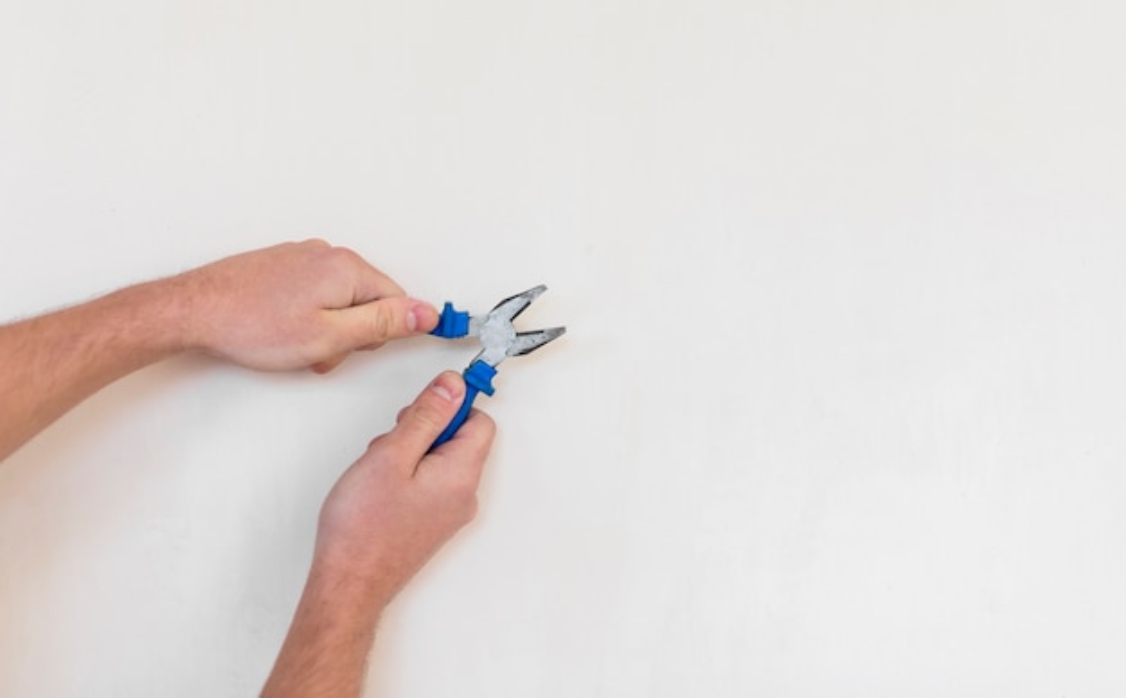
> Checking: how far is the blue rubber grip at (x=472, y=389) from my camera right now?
104.1 cm.
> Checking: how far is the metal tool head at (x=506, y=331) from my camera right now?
105.3 cm.
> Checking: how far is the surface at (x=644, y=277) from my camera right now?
108.7 cm.
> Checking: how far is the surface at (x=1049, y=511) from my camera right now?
106.3 cm.
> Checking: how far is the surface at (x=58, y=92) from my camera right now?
110.0 cm.
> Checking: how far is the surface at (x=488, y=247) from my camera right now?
109.0 cm.
